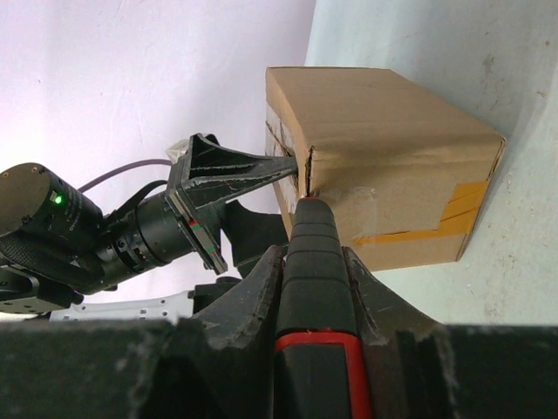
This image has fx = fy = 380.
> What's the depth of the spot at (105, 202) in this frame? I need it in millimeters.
747 millimeters
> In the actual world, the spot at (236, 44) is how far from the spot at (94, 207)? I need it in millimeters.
545 millimeters
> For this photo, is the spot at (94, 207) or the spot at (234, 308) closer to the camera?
The spot at (234, 308)
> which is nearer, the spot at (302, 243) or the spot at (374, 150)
The spot at (302, 243)
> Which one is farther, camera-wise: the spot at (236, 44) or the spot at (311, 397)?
The spot at (236, 44)
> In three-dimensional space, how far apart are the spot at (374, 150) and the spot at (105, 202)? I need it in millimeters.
672 millimeters
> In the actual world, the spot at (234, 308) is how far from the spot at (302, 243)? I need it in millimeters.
40 millimeters
